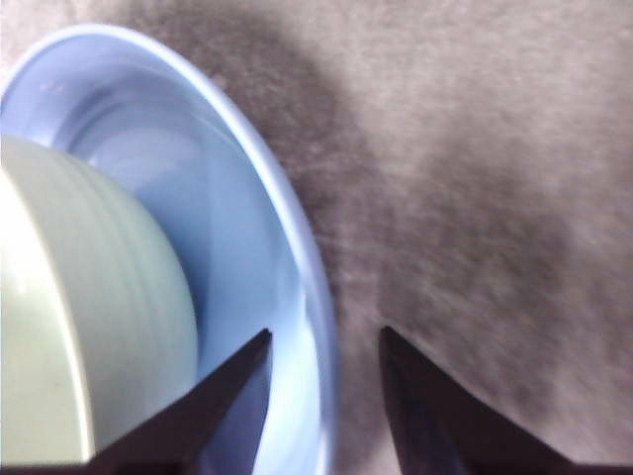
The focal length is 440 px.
the green bowl at <79, 327> distance from lens = 97 millimeters
the blue plate at <259, 228> distance from lens = 131 millimeters
the blue plate at <259, 228> left or right of hand = Left
side offset the green bowl at <79, 327> = 54 millimeters to the left
